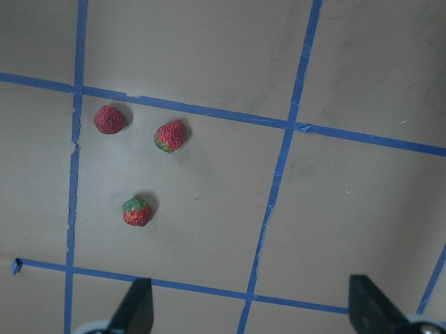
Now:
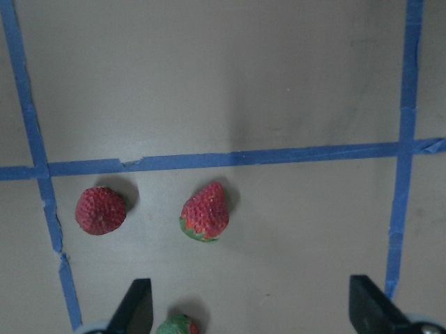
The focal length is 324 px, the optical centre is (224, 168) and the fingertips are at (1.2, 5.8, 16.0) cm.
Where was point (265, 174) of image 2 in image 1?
[209, 122]
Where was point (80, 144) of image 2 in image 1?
[105, 79]
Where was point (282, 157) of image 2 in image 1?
[221, 114]
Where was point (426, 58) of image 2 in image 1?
[308, 77]
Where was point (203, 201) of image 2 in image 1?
[170, 126]
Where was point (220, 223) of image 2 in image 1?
[177, 141]
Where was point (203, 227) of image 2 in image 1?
[167, 140]
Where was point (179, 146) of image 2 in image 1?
[163, 94]
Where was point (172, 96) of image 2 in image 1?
[165, 64]
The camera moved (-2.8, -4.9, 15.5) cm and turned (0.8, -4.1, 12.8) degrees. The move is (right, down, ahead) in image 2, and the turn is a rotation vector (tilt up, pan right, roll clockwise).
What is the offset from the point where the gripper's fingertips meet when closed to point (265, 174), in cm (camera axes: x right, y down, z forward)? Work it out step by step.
Same point in image 1: (209, 122)
Lens distortion: small
With the camera's turn undone = (209, 122) rotated by (-0.8, 4.1, -12.8) degrees = (223, 129)
Disparity in y = 129 - 174 = -45 px
Pixels from centre = 129 - 168 = -39 px
Depth = (focal length * move down - pixels from centre * move ahead) / disparity = (324 * (-4.9) - (-39) * 15.5) / (-45) = (-1587.6 - (-604.5)) / (-45) = -983.1 / (-45) = 21.8 cm
Right of the camera = (x - centre x) * depth / focal length = (265 - 224) * 21.8 / 324 = 2.8 cm
Down from the camera = (y - centre y) * depth / focal length = (174 - 168) * 21.8 / 324 = 0.4 cm
From the fingertips = (right, down, depth) - fingertips = (2.8, 0.4, 21.8) - (1.2, 5.8, 16.0) = (1.6, -5.4, 5.8) cm
Would closing now pinch that exact spot? no
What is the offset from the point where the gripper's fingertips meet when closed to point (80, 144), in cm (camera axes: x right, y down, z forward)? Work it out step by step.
Same point in image 1: (105, 79)
Lens distortion: small
With the camera's turn undone = (105, 79) rotated by (-0.8, 4.1, -12.8) degrees = (115, 111)
Disparity in x = 115 - 80 = 35 px
Pixels from centre = 115 - 224 = -109 px
Depth = (focal length * move right - pixels from centre * move ahead) / disparity = (324 * (-2.8) - (-109) * 15.5) / 35 = (-907.2 - (-1689.5)) / 35 = 782.3 / 35 = 22.4 cm
Right of the camera = (x - centre x) * depth / focal length = (80 - 224) * 22.4 / 324 = -10.0 cm
Down from the camera = (y - centre y) * depth / focal length = (144 - 168) * 22.4 / 324 = -1.7 cm
From the fingertips = (right, down, depth) - fingertips = (-10.0, -1.7, 22.4) - (1.2, 5.8, 16.0) = (-11.2, -7.5, 6.4) cm
Would closing now pinch that exact spot? no
